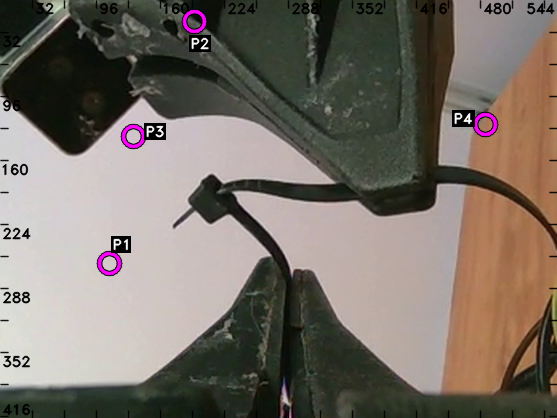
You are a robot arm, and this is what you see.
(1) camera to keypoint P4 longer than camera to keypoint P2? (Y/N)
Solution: Y
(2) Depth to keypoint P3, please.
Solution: Approximately 0.797m
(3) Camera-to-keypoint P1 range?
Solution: Approximately 0.710m
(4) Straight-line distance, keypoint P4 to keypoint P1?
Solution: Approximately 0.500m
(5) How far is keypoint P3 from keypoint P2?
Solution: Approximately 0.664m
